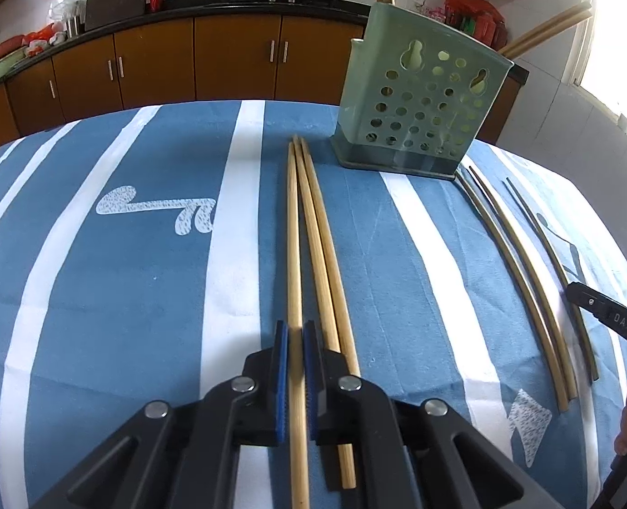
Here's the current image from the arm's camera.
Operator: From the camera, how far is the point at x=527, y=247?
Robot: 21.7 cm
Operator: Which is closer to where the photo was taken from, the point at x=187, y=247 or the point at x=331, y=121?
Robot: the point at x=187, y=247
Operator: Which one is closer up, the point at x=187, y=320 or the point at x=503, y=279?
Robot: the point at x=187, y=320
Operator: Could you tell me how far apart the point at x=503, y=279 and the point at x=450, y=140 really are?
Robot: 13.1 cm
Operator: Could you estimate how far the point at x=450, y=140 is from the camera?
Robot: 22.1 cm
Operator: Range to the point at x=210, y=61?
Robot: 96.6 cm
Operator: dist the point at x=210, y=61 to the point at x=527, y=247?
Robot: 131.4 cm
